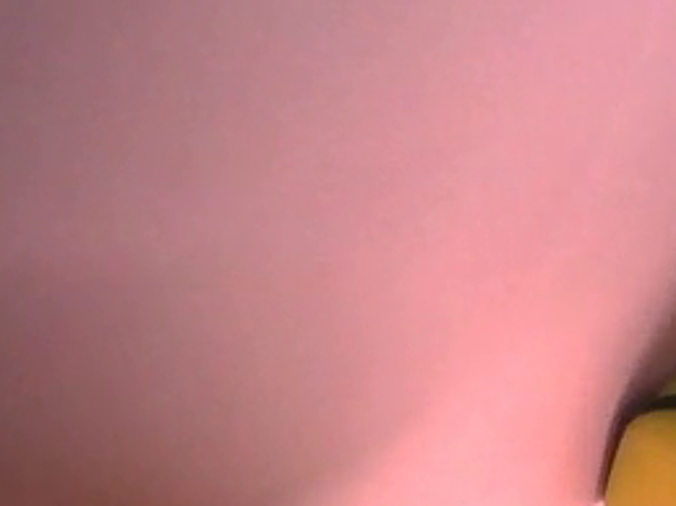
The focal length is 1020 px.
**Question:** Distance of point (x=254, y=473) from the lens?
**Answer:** Close to 80 mm.

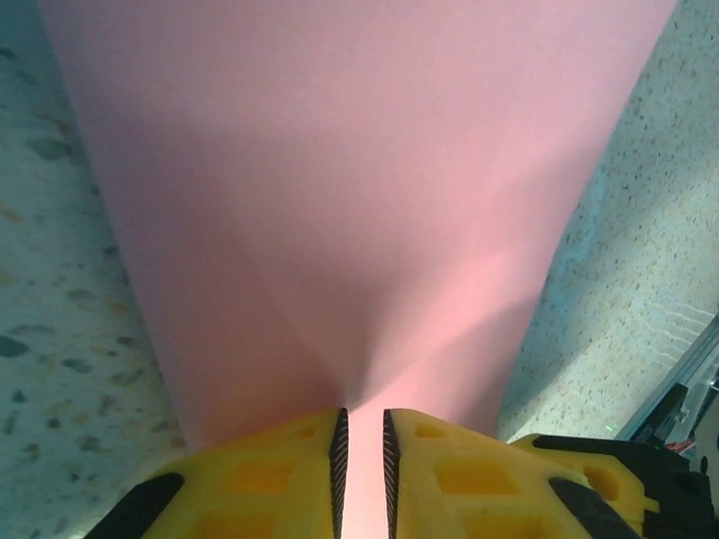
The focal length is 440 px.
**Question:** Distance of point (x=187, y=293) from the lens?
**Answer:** Close to 70 mm.

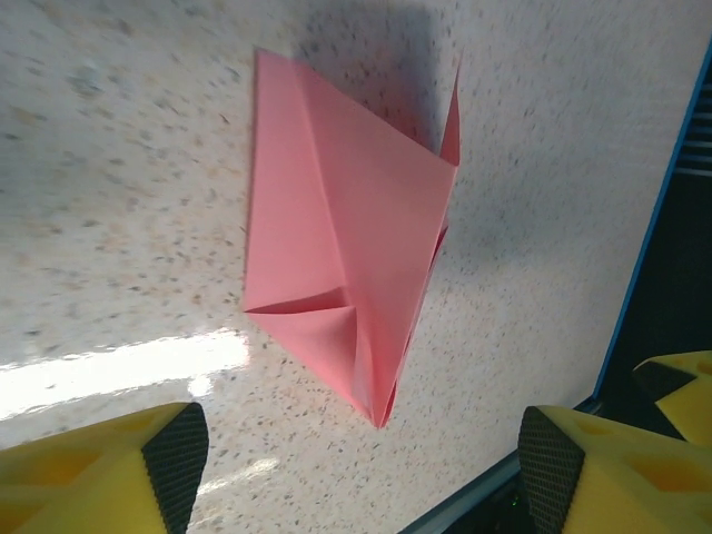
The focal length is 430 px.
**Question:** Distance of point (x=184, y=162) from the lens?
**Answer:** Close to 147 mm.

